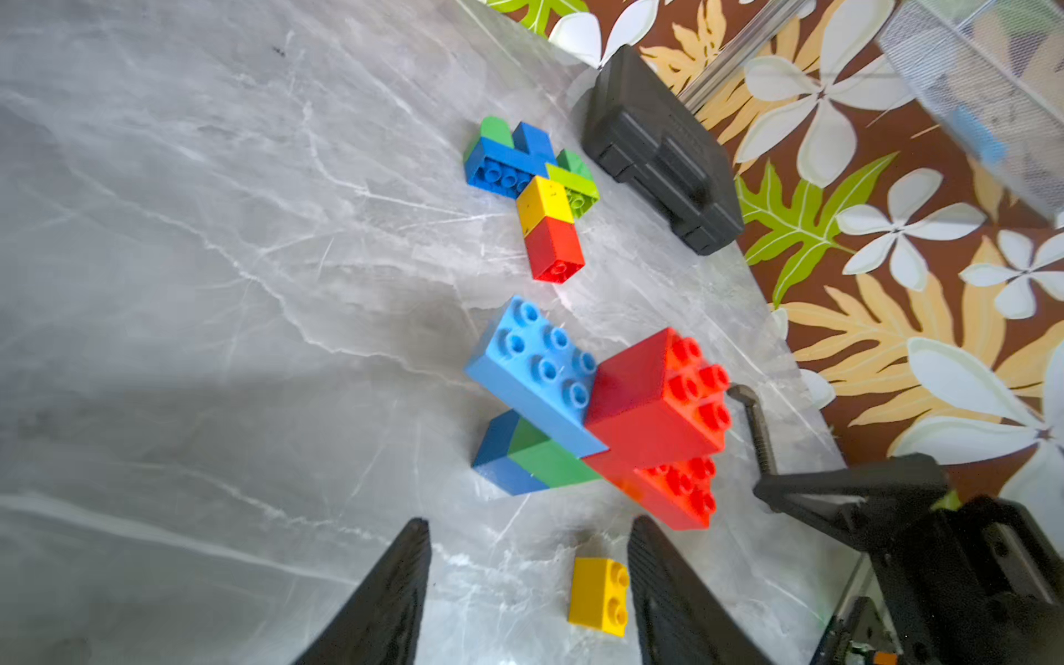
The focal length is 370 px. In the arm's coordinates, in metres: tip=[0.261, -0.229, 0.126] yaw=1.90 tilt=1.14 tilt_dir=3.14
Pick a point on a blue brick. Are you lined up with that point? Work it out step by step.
Blue brick: pixel (526, 361)
Where the gripper would land, going straight down: (389, 558)
Error right in the picture ≈ 0.009 m
Error up in the picture ≈ 0.058 m
Picture right, in the arm's axes = (cos(yaw), sin(yaw)) = (cos(1.90), sin(1.90)) = (-0.323, 0.946)
Picture up, in the arm's axes = (-sin(yaw), cos(yaw)) = (-0.946, -0.323)
Move = error right × picture right + error up × picture up = 0.009 × (-0.323, 0.946) + 0.058 × (-0.946, -0.323) = (-0.058, -0.010) m
Target = tip + move = (0.261, -0.229) + (-0.058, -0.010) = (0.203, -0.239) m
Length of the move = √((-0.058)² + (-0.010)²) = 0.059 m
Lined up (within 0.02 m)? 0.059 ≥ 0.02, so no
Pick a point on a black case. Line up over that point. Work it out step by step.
Black case: pixel (648, 142)
Where the gripper would land, going straight down: (389, 558)
Error right in the picture ≈ 0.189 m
Error up in the picture ≈ 0.378 m
Picture right, in the arm's axes = (cos(yaw), sin(yaw)) = (cos(1.90), sin(1.90)) = (-0.323, 0.946)
Picture up, in the arm's axes = (-sin(yaw), cos(yaw)) = (-0.946, -0.323)
Move = error right × picture right + error up × picture up = 0.189 × (-0.323, 0.946) + 0.378 × (-0.946, -0.323) = (-0.419, 0.057) m
Target = tip + move = (0.261, -0.229) + (-0.419, 0.057) = (-0.158, -0.172) m
Length of the move = √((-0.419)² + 0.057²) = 0.423 m
Lined up before moving (within 0.02 m)? 0.423 ≥ 0.02, so no
